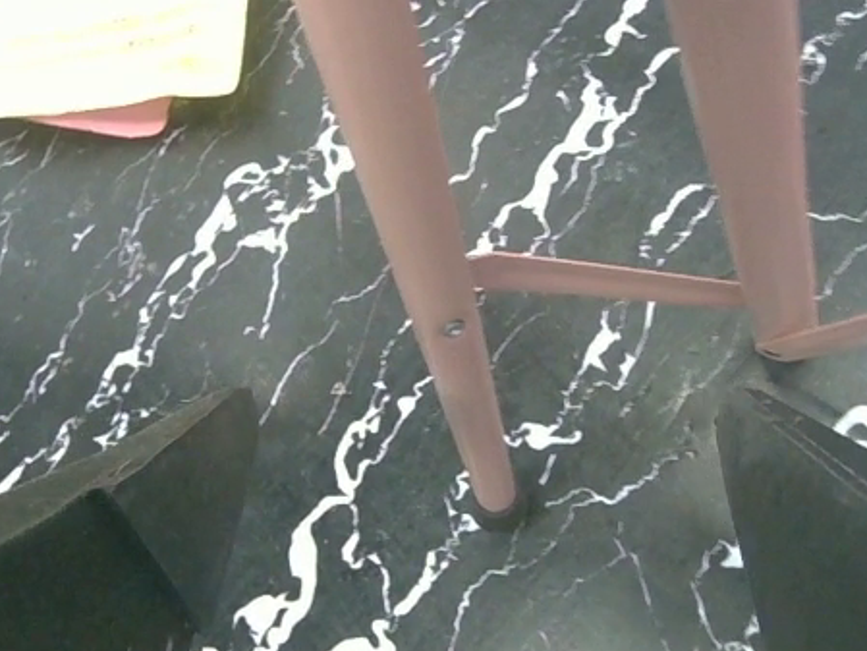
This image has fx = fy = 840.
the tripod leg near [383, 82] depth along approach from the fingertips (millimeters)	8
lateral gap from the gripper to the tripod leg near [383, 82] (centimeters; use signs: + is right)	-1.2
